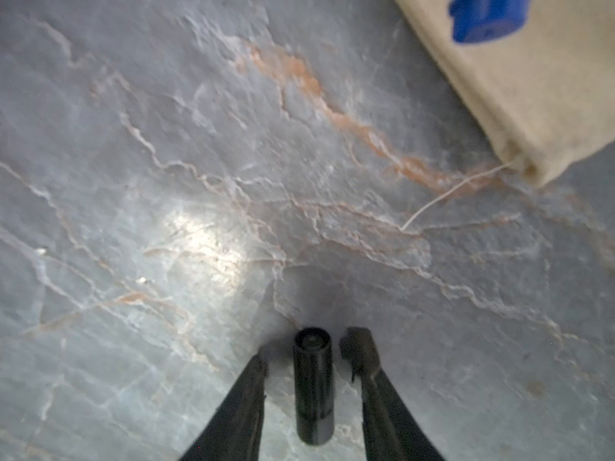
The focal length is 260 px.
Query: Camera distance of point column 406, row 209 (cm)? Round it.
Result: approximately 8 cm
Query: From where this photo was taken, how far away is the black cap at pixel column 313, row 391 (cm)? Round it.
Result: approximately 9 cm
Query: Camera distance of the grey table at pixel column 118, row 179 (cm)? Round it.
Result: approximately 8 cm
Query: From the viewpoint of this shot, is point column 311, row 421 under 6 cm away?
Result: no
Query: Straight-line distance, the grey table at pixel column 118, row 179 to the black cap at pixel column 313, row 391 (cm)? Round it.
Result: approximately 9 cm
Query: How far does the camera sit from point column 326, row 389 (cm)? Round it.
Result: approximately 9 cm
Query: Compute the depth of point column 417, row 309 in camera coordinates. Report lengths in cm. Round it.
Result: approximately 9 cm
